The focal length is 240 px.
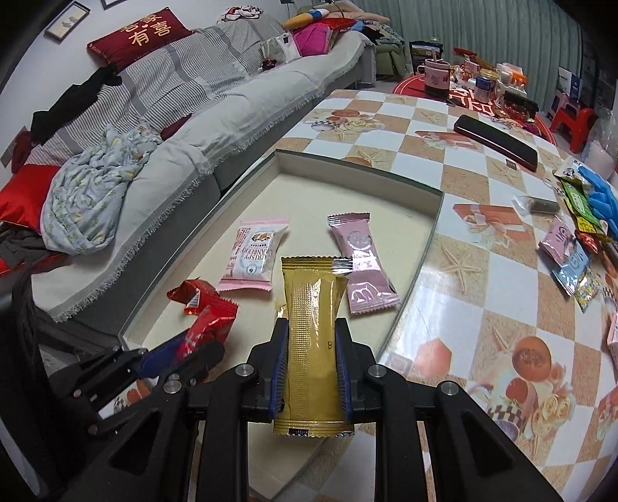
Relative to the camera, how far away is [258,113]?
2.932 feet

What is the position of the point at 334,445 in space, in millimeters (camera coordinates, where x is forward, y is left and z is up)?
(135, -16, -131)

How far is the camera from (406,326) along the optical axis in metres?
0.17

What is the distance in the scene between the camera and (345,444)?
0.13m

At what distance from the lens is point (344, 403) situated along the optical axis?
0.231 feet

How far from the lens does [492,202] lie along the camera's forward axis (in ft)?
0.70

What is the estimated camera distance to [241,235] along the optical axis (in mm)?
227

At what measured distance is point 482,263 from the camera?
18.2cm

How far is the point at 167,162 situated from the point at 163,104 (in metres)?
0.63

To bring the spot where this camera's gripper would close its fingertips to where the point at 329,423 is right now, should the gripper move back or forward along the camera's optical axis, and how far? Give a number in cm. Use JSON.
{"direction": "back", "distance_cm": 4.1}

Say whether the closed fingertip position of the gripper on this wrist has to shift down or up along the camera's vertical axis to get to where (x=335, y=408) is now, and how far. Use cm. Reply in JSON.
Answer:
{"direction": "down", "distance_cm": 2.7}

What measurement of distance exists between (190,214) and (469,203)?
3.010ft

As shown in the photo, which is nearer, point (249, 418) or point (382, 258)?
point (249, 418)

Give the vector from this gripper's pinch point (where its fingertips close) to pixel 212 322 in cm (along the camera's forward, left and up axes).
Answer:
(1.8, 6.7, -0.2)

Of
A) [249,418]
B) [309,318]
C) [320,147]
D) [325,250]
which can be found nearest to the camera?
[249,418]

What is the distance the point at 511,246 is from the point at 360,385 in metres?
0.23

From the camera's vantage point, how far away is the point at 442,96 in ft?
1.94

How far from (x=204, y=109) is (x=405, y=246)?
1.17m

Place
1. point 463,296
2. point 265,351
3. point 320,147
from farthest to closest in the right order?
1. point 320,147
2. point 463,296
3. point 265,351

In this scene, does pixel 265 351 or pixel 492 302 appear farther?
pixel 492 302

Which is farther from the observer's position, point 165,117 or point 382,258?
point 165,117

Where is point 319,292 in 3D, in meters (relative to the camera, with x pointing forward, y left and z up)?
(0.119, -0.004, -0.014)

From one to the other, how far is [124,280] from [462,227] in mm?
924

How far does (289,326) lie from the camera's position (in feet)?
0.37

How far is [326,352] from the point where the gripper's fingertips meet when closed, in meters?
0.03

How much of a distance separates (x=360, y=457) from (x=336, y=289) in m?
0.13

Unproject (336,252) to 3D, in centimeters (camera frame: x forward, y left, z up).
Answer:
(21.5, -2.2, 1.0)
